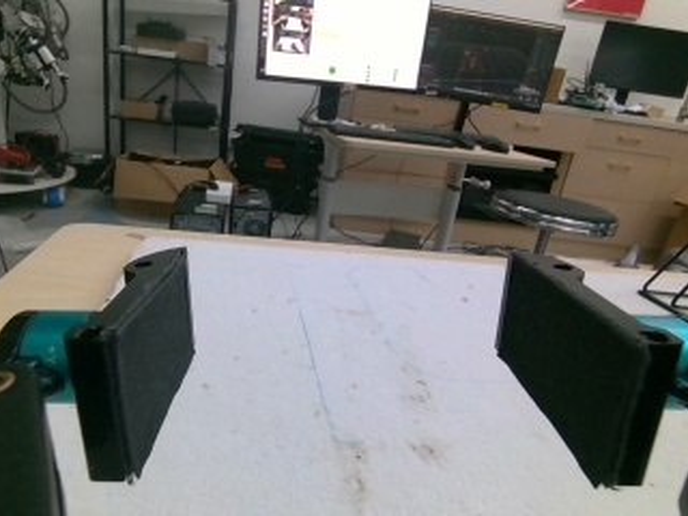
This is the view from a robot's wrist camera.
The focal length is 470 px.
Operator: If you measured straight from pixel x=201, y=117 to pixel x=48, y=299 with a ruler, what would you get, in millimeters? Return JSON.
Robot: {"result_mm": 2724}
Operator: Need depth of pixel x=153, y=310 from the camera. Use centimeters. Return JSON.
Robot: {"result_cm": 7.9}
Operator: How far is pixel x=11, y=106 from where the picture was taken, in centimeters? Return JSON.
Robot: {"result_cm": 273.4}
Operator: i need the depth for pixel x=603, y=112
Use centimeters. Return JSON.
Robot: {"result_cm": 275.7}
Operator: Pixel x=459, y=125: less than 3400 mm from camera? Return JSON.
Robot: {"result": true}
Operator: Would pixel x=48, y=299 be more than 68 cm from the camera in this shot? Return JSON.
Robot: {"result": false}
